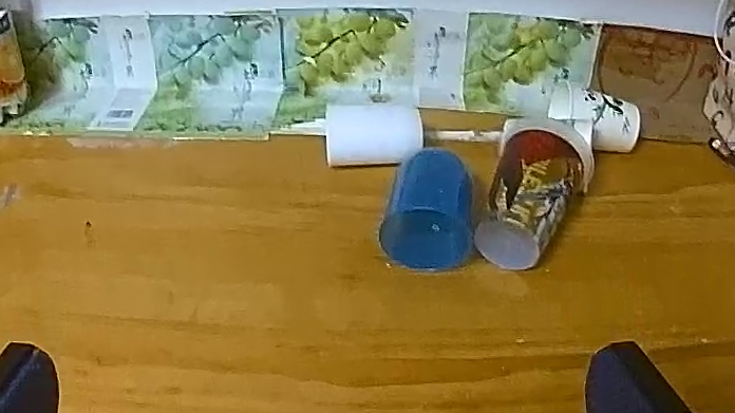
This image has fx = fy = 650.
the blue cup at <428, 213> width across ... 6.7 cm
